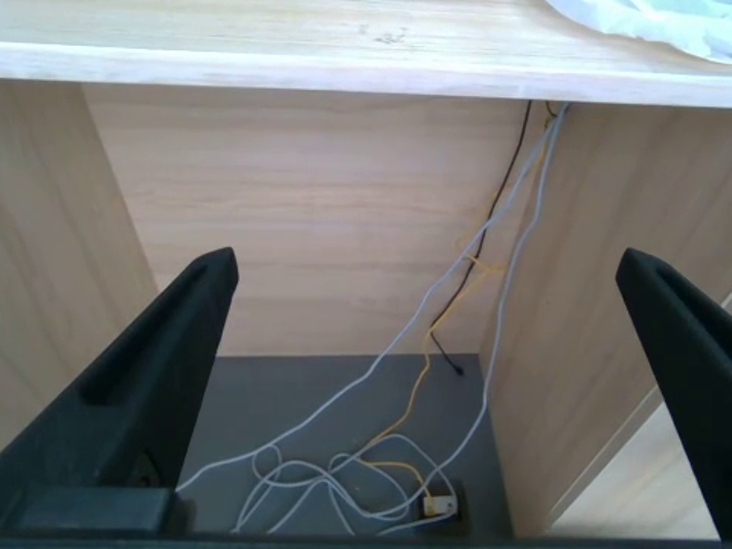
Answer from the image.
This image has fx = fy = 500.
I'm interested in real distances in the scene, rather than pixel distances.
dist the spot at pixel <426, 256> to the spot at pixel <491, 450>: 46 cm
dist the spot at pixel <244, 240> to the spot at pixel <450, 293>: 44 cm
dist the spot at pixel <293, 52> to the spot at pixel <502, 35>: 12 cm
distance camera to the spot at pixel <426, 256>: 100 cm
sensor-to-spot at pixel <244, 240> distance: 96 cm
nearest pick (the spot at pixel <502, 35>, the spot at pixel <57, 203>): The spot at pixel <502, 35>
